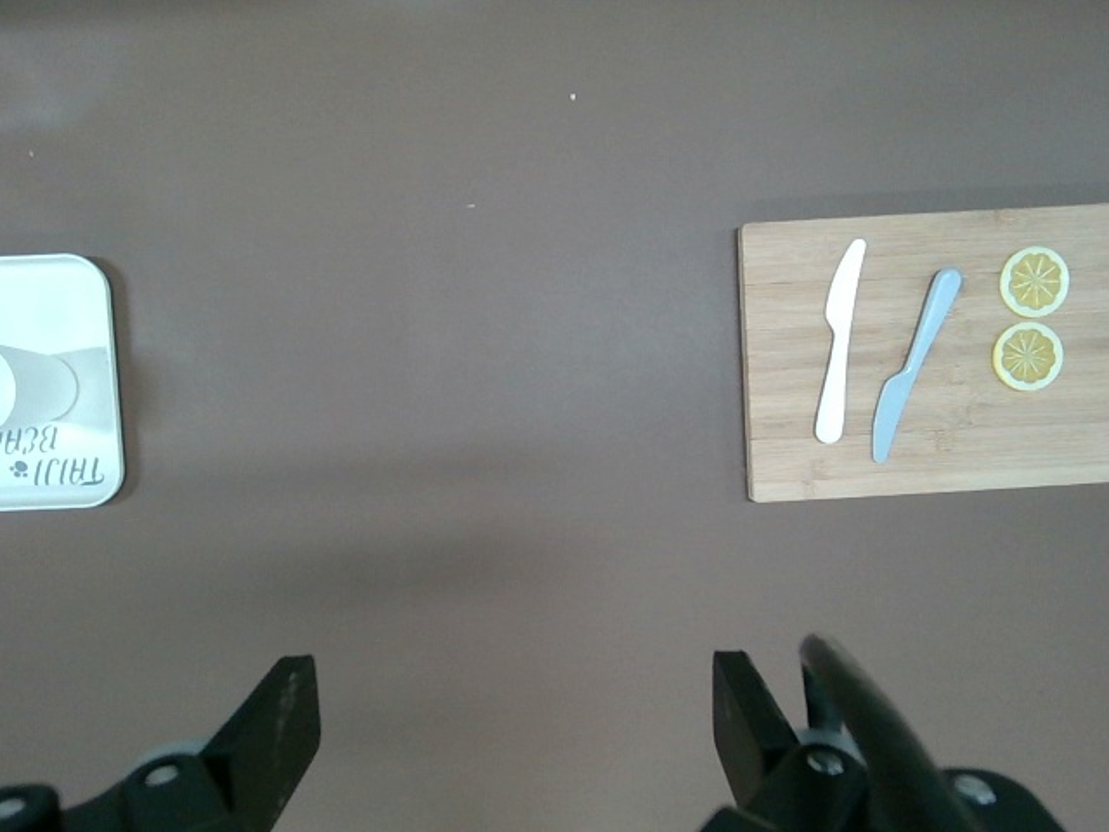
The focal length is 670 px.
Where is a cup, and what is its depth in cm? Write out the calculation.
Location: (37, 382)
Edge pixels: (38, 354), (38, 423)
Size in pixels = 423 - 354 = 69 px
True size: about 5.7 cm
Distance from the camera = focal length * true size / size in pixels = 670 * 5.7 / 69 = 55.3 cm
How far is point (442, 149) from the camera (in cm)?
57.5
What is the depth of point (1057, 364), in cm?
56.7
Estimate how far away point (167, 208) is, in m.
0.578
